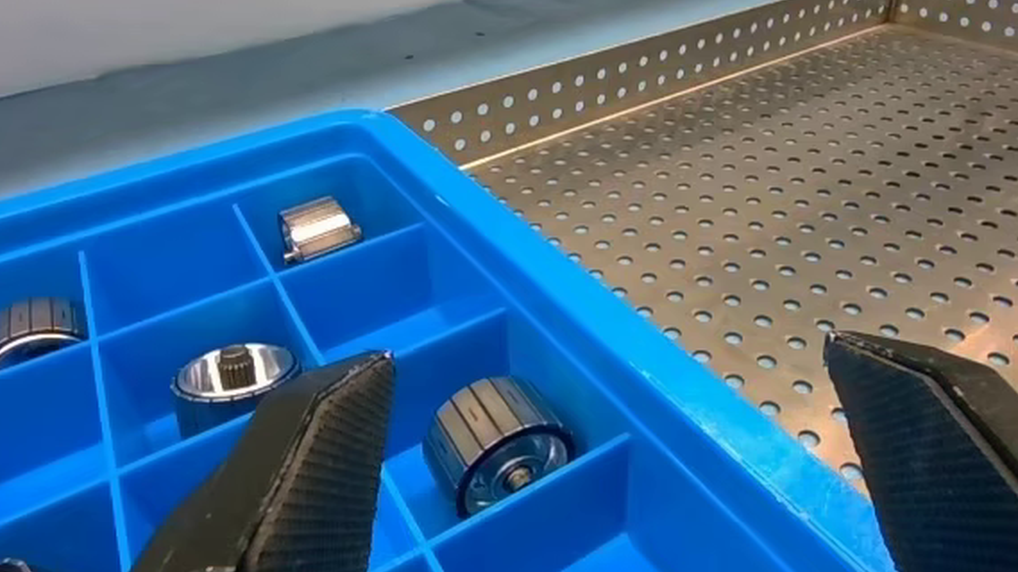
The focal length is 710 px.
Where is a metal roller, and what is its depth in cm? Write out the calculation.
Pixel: (496, 438)
Endpoints: (434, 471), (548, 407)
Apparent span = √((548 - 434)² + (471 - 407)²) = 131 px
Physical span ≈ 3.1 cm
Depth = focal length · physical span / apparent span = 710 · 3.1 / 131 = 16.8 cm
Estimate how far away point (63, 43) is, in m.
0.451
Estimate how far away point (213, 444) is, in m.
0.161
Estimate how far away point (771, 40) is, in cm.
43.6
